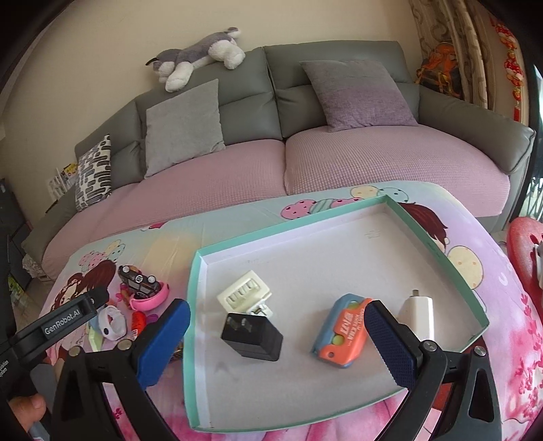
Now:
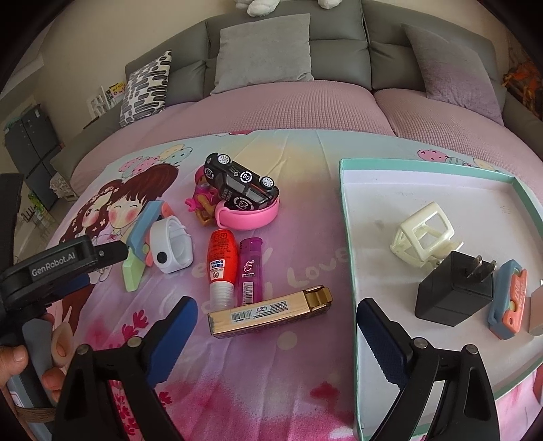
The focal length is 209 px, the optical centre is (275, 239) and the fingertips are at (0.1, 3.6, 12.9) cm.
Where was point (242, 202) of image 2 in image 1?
[141, 294]
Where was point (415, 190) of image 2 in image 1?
[262, 254]
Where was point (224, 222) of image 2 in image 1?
[135, 307]
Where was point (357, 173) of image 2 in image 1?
[212, 256]
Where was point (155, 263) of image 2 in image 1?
[104, 334]
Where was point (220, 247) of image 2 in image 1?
[135, 322]
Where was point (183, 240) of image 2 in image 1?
[119, 319]
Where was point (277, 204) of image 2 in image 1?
[164, 290]
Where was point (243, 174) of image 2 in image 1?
[137, 277]
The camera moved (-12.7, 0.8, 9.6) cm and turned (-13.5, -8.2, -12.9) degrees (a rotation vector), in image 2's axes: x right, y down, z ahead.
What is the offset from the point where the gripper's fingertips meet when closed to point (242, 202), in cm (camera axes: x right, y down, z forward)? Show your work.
Match in image 1: (141, 294)
Lens distortion: too large to triangulate
Depth ≈ 17.5 cm
Right of the camera = (x - centre x) * depth / focal length = (242 - 275) * 17.5 / 209 = -2.8 cm
Down from the camera = (y - centre y) * depth / focal length = (202 - 239) * 17.5 / 209 = -3.1 cm
Offset = (right, down, depth) - fingertips = (-2.8, -3.1, 17.5) - (0.1, 3.6, 12.9) = (-2.9, -6.7, 4.6) cm
Is that point where the fingertips would close? no
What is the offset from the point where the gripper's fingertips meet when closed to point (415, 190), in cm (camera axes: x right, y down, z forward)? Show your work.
Match in image 1: (262, 254)
Lens distortion: too large to triangulate
Depth ≈ 18.5 cm
Right of the camera ≈ 15.2 cm
Down from the camera ≈ -5.3 cm
Offset = (right, down, depth) - fingertips = (15.2, -5.3, 18.5) - (0.1, 3.6, 12.9) = (15.1, -8.9, 5.6) cm
Is that point where the fingertips would close? no
